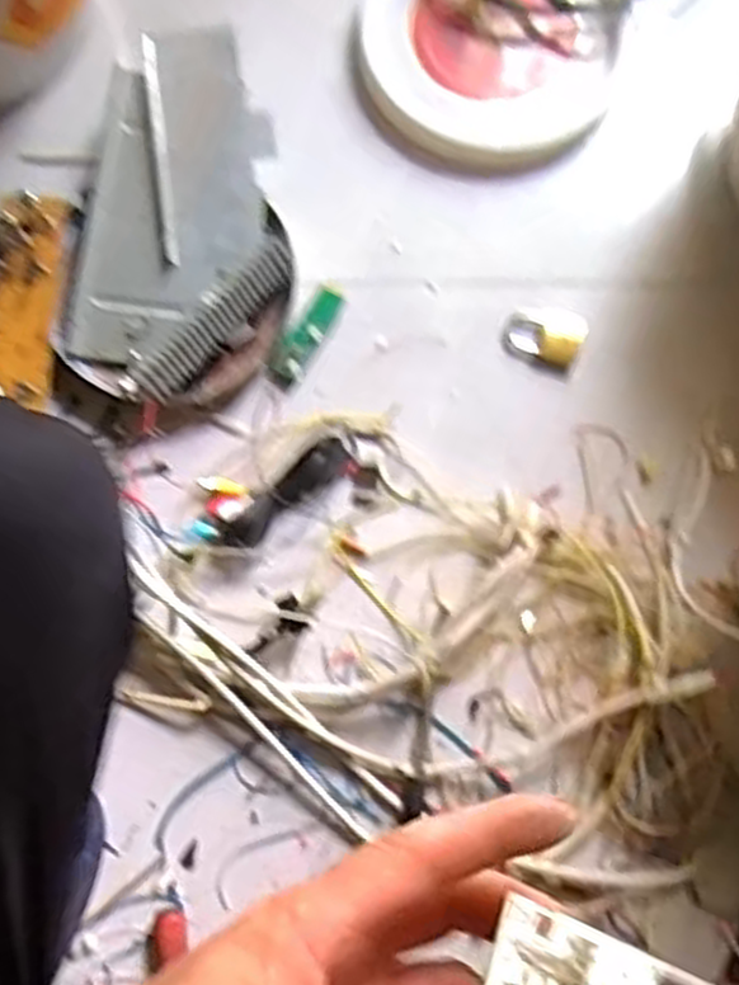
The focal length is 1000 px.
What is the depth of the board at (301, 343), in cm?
79.4
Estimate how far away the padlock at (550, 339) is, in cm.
78.9
